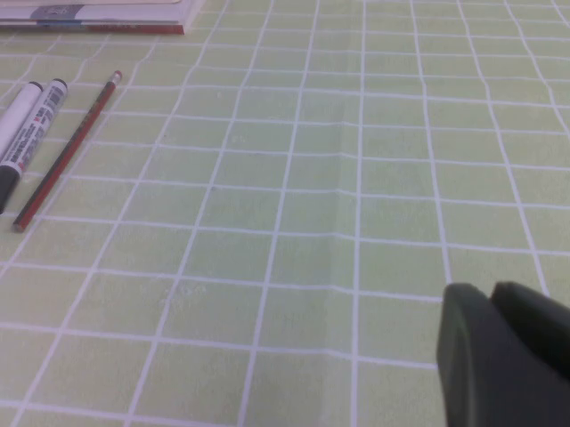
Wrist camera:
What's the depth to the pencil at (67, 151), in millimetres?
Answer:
Looking through the camera, the pencil at (67, 151) is about 370 mm away.
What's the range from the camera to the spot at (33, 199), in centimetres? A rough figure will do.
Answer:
Relative to the camera, the spot at (33, 199) sits at a depth of 33 cm.
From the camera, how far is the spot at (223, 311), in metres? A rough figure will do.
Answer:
The z-distance from the camera to the spot at (223, 311) is 0.27 m.
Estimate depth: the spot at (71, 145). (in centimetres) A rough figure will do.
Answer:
The distance between the lens and the spot at (71, 145) is 38 cm.
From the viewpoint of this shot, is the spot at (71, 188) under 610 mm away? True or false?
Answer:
true
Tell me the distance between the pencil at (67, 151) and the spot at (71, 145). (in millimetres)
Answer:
The straight-line distance between the pencil at (67, 151) and the spot at (71, 145) is 7 mm.
